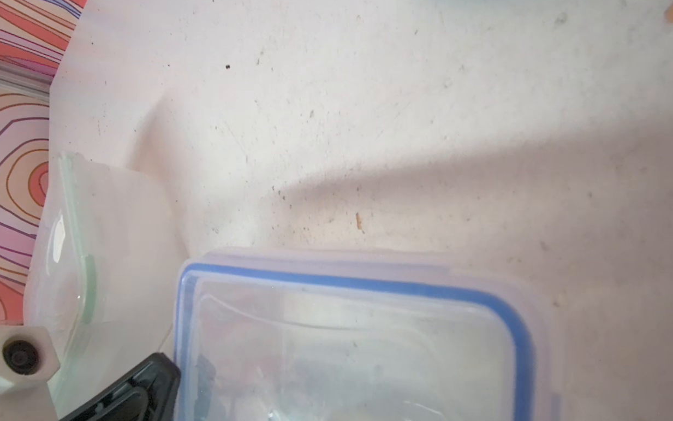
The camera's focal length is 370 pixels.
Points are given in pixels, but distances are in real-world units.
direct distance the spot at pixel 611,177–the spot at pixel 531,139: 0.024 m
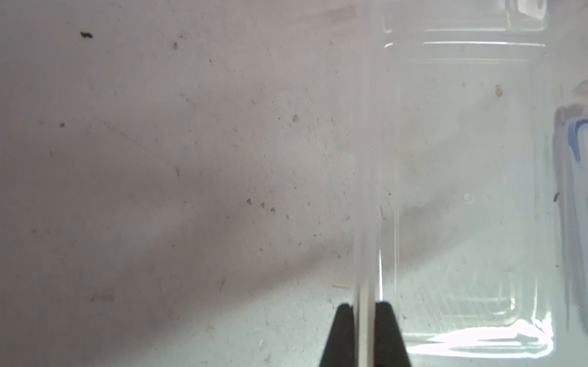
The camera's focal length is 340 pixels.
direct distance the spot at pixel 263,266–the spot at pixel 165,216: 0.046 m
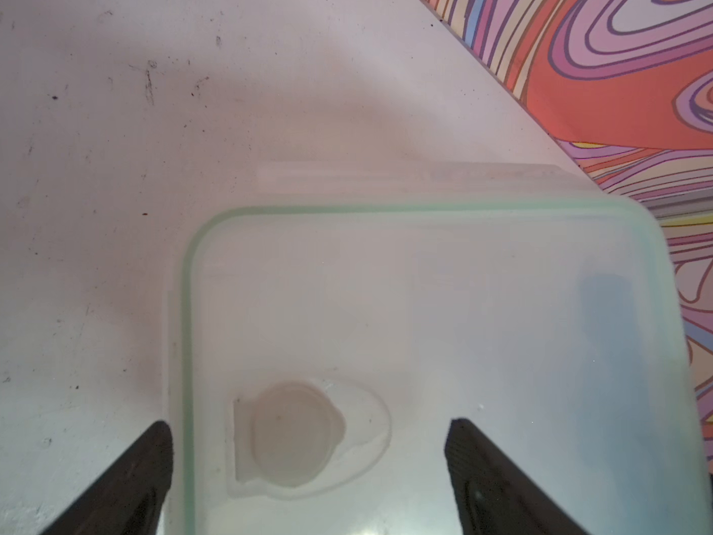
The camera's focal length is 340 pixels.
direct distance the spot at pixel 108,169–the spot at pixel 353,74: 0.189 m
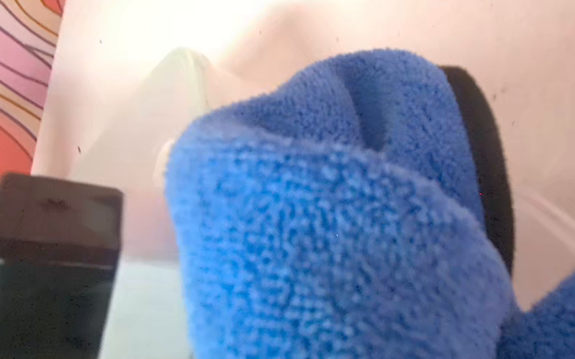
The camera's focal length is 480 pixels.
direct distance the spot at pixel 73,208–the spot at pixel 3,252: 0.015 m
